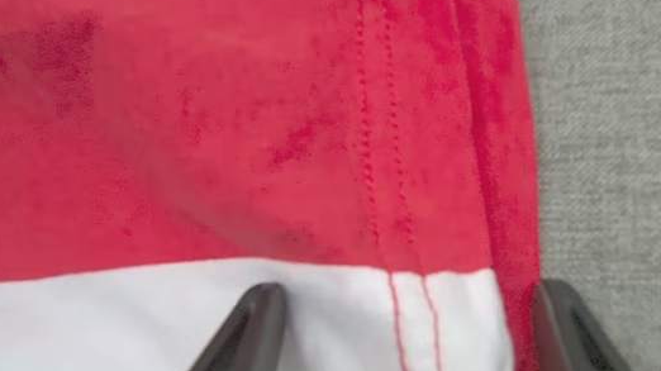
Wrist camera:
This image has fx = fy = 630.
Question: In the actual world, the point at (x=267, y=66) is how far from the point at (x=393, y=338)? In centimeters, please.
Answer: Best guess: 5.2 cm.

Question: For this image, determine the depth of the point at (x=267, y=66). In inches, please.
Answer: I'd estimate 4.4 in.

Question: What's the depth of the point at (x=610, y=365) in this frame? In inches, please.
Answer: Maybe 3.0 in.

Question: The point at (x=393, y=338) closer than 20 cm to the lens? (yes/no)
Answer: yes

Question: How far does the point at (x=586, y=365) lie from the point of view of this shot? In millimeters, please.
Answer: 76 mm from the camera.

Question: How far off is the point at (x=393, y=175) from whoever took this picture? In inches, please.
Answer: 4.0 in, roughly.

